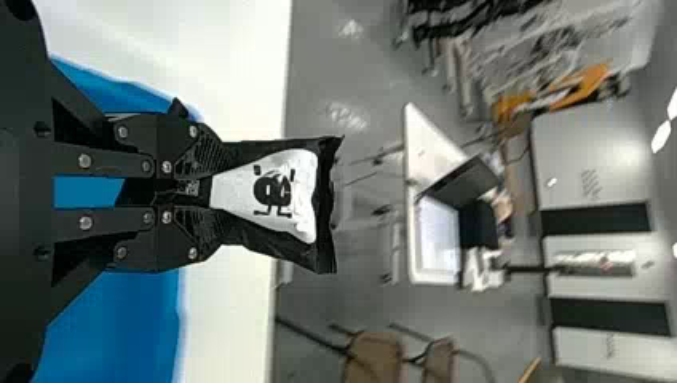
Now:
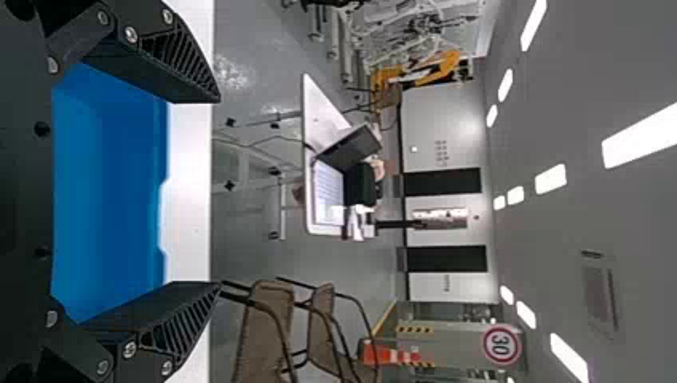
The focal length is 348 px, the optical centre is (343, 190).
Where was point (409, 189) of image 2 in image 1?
[549, 227]
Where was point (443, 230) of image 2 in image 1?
[599, 278]
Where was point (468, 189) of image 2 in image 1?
[632, 227]
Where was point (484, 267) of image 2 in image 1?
[666, 330]
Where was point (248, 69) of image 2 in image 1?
[360, 108]
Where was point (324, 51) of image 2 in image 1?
[440, 85]
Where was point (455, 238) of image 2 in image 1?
[618, 289]
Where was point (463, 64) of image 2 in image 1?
[612, 79]
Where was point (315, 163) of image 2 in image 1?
[420, 202]
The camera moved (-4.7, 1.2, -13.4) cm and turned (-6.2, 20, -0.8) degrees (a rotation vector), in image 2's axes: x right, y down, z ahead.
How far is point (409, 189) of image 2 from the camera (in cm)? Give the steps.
Same point in image 1: (549, 227)
Lens distortion: small
Without the rotation = (549, 227) rotated by (6.2, -20, 0.8) degrees = (407, 188)
Shift in x = 407 - 409 = -2 px, too small to triangulate
Depth ~ 790.5 cm
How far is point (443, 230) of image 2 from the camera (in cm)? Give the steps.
Same point in image 1: (599, 278)
Lens distortion: small
Without the rotation = (599, 278) rotated by (6.2, -20, 0.8) degrees = (441, 230)
Shift in x = 441 - 443 = -2 px, too small to triangulate
Depth ~ 785.0 cm
